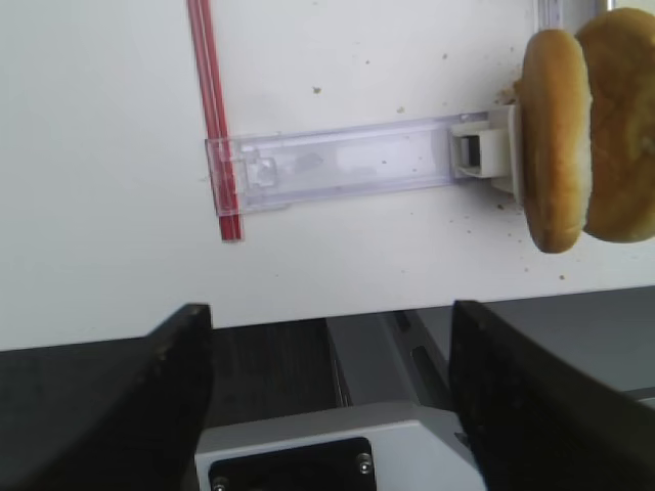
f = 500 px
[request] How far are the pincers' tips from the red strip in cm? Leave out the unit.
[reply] 15.9
